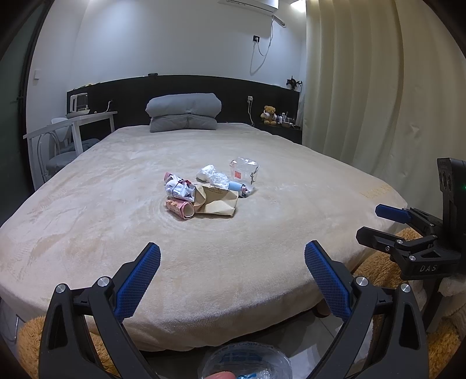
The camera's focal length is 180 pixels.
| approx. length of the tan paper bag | 0.08 meters |
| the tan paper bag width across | 0.05 meters |
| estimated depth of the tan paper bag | 0.35 meters |
